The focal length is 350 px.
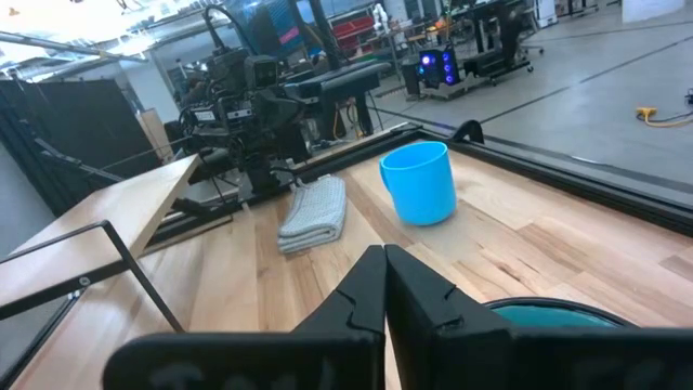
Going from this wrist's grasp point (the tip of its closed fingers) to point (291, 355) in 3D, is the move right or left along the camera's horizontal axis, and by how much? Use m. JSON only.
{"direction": "left", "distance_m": 0.016}

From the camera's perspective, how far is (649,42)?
4044 mm

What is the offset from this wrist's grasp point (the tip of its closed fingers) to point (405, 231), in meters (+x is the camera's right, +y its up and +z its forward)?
(0.067, -0.027, 0.364)

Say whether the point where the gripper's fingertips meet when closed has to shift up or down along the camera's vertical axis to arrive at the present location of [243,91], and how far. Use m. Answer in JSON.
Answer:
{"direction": "up", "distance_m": 0.196}

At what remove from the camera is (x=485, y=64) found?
4.563 m

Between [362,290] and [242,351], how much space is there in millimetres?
41

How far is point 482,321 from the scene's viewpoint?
0.201 feet

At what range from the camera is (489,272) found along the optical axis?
354 millimetres

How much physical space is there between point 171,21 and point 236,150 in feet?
15.804

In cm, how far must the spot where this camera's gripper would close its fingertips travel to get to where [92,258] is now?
30.6

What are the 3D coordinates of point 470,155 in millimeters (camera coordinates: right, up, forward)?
(220, 75, 629)

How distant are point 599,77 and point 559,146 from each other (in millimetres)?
1721

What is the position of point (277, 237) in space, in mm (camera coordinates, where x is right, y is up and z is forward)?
(-105, -61, 529)

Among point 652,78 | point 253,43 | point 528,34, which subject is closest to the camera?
point 253,43

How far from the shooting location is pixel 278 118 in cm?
55.8

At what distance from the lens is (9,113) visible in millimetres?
600

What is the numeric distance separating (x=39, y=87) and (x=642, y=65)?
5.880m

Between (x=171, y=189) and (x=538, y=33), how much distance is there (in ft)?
22.347

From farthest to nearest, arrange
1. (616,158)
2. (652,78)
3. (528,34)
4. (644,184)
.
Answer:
1. (528,34)
2. (652,78)
3. (616,158)
4. (644,184)

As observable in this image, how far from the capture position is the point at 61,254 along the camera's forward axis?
346mm

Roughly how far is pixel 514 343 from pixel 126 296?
653 millimetres

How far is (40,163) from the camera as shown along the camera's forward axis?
626 millimetres

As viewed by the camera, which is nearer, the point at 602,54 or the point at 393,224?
the point at 393,224

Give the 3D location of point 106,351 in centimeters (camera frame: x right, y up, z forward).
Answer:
(-30.1, -19.3, 43.5)

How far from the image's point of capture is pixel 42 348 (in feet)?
1.601

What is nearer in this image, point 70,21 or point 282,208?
point 282,208

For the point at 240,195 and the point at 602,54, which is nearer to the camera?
the point at 240,195
